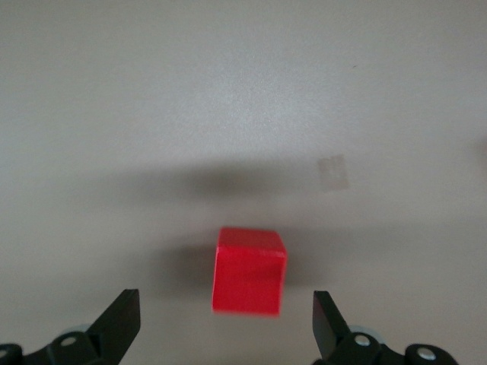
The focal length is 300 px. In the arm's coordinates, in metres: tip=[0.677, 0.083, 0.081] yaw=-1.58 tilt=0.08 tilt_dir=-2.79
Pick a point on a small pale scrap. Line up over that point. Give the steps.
Small pale scrap: pixel (332, 169)
Where the gripper would land: (229, 267)
Error right in the image ≈ 0.087 m
Error up in the image ≈ 0.060 m
Image right, in the arm's axes = (cos(yaw), sin(yaw)) = (cos(-1.58), sin(-1.58)) = (-0.009, -1.000)
Image up, in the arm's axes = (-sin(yaw), cos(yaw)) = (1.000, -0.009)
Move = error right × image right + error up × image up = 0.087 × (-0.009, -1.000) + 0.060 × (1.000, -0.009) = (0.059, -0.088) m
Target = tip + move = (0.677, 0.083) + (0.059, -0.088) = (0.736, -0.005) m
Length of the move = √(0.059² + (-0.088)²) = 0.106 m
Already lined up (within 0.02 m)? 0.106 ≥ 0.02, so no
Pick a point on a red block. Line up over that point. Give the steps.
Red block: pixel (251, 255)
Where the gripper would land: (229, 267)
Error right in the image ≈ 0.016 m
Error up in the image ≈ 0.008 m
Image right, in the arm's axes = (cos(yaw), sin(yaw)) = (cos(-1.58), sin(-1.58)) = (-0.009, -1.000)
Image up, in the arm's axes = (-sin(yaw), cos(yaw)) = (1.000, -0.009)
Move = error right × image right + error up × image up = 0.016 × (-0.009, -1.000) + 0.008 × (1.000, -0.009) = (0.008, -0.016) m
Target = tip + move = (0.677, 0.083) + (0.008, -0.016) = (0.685, 0.067) m
Length of the move = √(0.008² + (-0.016)²) = 0.018 m
Already lined up (within 0.02 m)? 0.018 < 0.02, so yes
